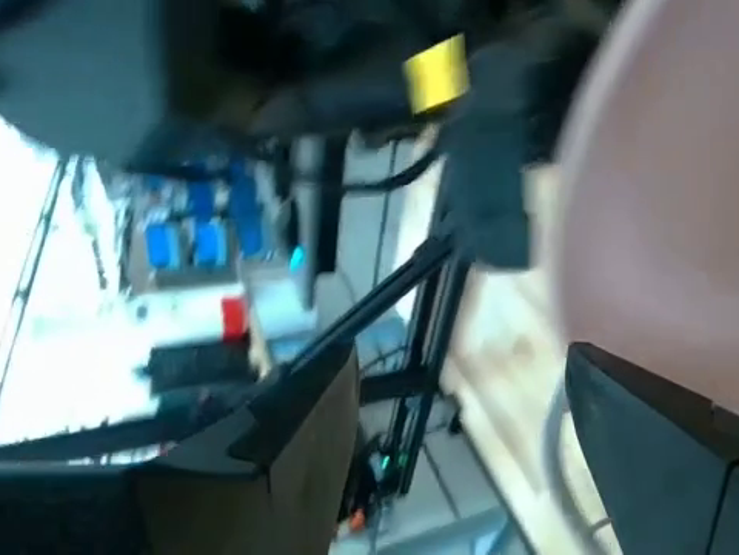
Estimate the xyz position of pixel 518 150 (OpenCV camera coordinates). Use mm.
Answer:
(36, -31, 118)

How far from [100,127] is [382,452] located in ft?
2.422

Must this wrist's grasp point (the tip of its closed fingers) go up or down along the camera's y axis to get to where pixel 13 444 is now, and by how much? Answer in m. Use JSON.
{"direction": "down", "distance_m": 0.141}

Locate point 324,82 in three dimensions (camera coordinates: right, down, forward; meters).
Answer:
(-0.015, -0.069, 0.179)

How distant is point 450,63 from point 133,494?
4.61 inches

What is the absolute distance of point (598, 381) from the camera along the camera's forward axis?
0.086m

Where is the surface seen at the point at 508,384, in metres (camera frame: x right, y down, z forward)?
(0.145, 0.110, 0.500)

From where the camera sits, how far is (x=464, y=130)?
0.389 ft

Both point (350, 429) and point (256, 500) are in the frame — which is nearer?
point (256, 500)

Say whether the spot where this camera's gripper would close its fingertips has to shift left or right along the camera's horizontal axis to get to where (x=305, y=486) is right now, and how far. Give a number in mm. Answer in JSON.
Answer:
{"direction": "left", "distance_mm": 30}

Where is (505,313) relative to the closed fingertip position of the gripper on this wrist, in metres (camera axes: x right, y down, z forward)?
(0.118, 0.017, 0.387)

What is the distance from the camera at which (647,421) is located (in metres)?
0.071

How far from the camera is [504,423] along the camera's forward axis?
517mm

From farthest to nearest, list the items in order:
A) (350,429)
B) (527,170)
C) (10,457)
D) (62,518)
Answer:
(10,457) → (527,170) → (350,429) → (62,518)

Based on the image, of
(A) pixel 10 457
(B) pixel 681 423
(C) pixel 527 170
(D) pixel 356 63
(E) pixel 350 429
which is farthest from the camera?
(A) pixel 10 457

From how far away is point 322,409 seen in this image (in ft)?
0.251

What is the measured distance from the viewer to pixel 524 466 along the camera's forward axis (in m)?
0.487

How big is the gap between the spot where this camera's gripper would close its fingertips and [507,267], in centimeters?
4.9

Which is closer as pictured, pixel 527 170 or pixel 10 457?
pixel 527 170

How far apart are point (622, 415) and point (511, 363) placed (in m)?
0.430

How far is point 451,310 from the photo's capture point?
0.588 m

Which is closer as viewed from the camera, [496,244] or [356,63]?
[496,244]

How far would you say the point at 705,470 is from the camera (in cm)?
5.8

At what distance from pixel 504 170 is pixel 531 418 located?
40.1 cm

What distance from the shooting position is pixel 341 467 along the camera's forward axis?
89mm

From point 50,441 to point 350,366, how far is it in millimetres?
546
